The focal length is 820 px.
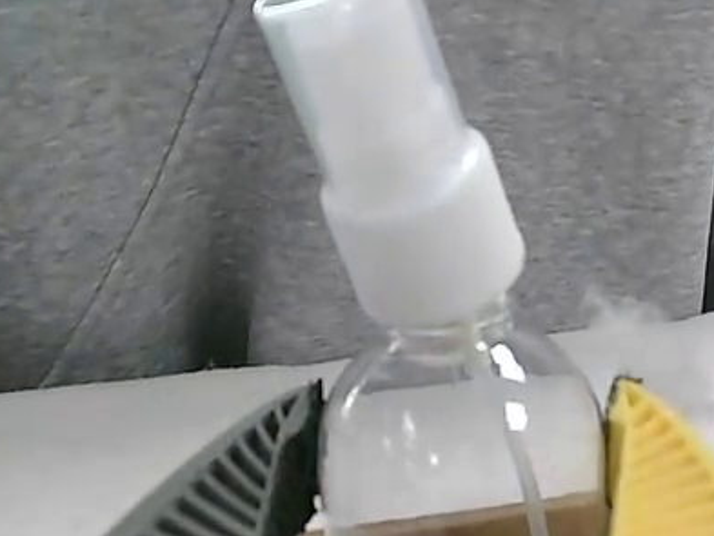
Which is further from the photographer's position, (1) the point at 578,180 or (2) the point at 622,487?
(1) the point at 578,180

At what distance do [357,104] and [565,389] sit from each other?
0.163 ft

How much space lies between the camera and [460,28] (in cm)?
29.5

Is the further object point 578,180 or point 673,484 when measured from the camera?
point 578,180

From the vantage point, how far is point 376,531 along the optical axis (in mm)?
110

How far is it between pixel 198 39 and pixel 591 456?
8.91 inches

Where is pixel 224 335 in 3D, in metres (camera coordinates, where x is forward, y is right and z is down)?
(0.358, -0.057, 0.029)

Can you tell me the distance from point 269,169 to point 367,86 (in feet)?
0.739

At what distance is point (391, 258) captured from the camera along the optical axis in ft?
0.326

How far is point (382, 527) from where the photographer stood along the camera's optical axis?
110 mm

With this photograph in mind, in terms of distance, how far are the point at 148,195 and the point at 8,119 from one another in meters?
0.054

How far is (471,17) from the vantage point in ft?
0.962

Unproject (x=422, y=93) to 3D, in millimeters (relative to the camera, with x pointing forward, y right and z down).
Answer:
(93, 7, -20)

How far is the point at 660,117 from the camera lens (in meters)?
0.319

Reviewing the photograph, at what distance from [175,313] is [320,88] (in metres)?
0.268

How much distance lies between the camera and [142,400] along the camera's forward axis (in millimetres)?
317

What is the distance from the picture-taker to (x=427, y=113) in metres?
0.094

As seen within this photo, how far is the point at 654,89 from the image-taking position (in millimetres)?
314

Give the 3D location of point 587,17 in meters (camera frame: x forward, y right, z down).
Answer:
(0.299, 0.086, -0.094)

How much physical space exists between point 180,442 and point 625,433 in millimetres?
210

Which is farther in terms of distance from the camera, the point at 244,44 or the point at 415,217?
the point at 244,44
